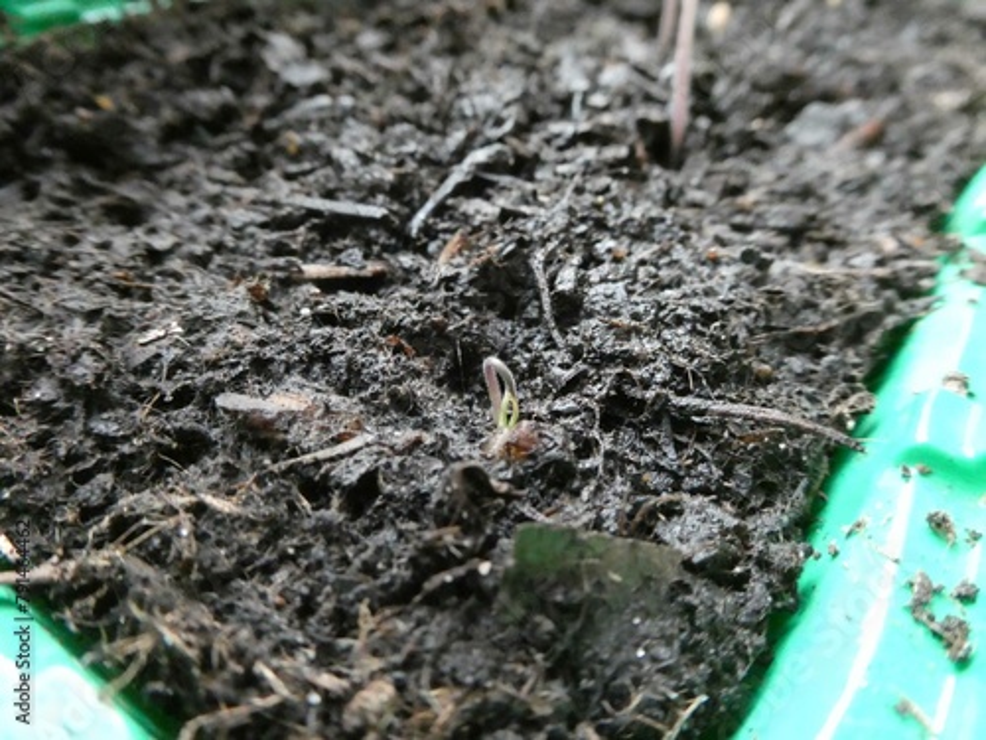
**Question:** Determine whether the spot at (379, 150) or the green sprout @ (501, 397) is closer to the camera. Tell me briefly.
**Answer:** The green sprout @ (501, 397) is closer to the camera.

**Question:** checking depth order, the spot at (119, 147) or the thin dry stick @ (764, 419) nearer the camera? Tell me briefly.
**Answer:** It looks like the thin dry stick @ (764, 419) is nearer.

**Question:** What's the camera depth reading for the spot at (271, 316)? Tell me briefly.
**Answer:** About 19 cm from the camera.

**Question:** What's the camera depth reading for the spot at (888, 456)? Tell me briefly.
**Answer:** Looks like 18 cm.

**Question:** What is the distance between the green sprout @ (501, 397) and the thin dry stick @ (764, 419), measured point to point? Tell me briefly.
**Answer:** Roughly 3 cm.

